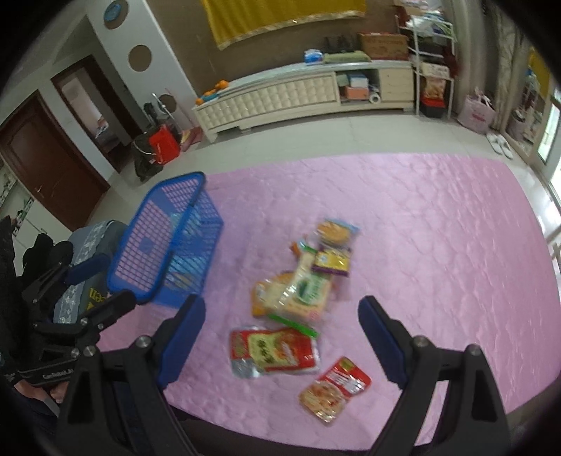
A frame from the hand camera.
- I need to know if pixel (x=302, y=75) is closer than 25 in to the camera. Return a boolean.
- False
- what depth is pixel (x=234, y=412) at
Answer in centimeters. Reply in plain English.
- The estimated depth of pixel (x=234, y=412) from the camera is 25.3 cm.
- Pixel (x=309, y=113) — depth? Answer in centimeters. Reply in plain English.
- The distance from the camera to pixel (x=309, y=113) is 139.5 cm.
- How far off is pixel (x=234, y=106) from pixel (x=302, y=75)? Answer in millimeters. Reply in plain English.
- Pixel (x=302, y=75) and pixel (x=234, y=106) are 570 mm apart.
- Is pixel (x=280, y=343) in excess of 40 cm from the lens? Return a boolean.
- False
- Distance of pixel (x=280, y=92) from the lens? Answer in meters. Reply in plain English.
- Measured from the camera, pixel (x=280, y=92) is 1.271 m away.
